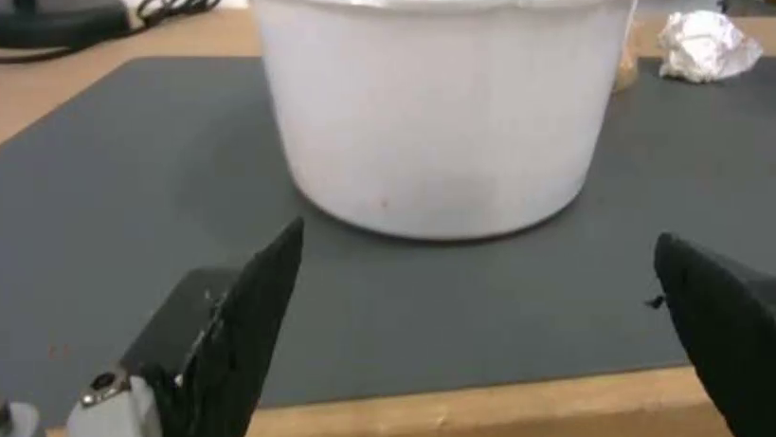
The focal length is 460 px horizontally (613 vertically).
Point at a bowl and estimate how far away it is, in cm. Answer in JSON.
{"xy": [442, 85], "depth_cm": 18.3}
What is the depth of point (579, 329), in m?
0.187
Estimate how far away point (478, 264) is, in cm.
21.7
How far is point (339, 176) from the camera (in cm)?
21.8
